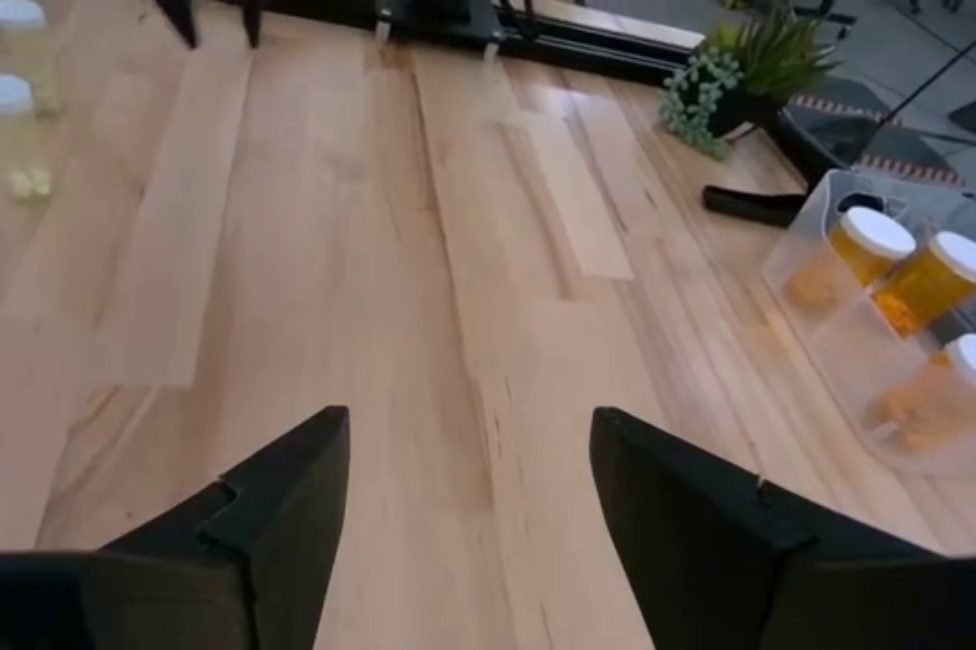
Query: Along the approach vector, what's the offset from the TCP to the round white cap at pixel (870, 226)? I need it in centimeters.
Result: 28.3 cm
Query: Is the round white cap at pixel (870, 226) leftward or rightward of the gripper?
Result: right
